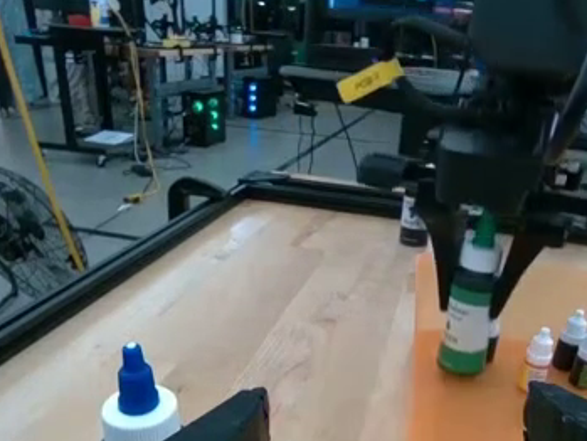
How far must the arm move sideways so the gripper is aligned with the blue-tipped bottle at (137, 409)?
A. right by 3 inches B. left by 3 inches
B. left by 3 inches
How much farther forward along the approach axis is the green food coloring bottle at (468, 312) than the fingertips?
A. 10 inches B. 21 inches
A. 10 inches
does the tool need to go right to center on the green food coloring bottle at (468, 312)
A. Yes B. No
A. Yes
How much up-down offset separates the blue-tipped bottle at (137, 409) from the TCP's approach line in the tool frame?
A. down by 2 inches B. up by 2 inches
A. down by 2 inches
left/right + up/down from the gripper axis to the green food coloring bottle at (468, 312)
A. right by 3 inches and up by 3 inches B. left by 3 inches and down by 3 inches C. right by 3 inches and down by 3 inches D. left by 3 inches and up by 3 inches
C. right by 3 inches and down by 3 inches
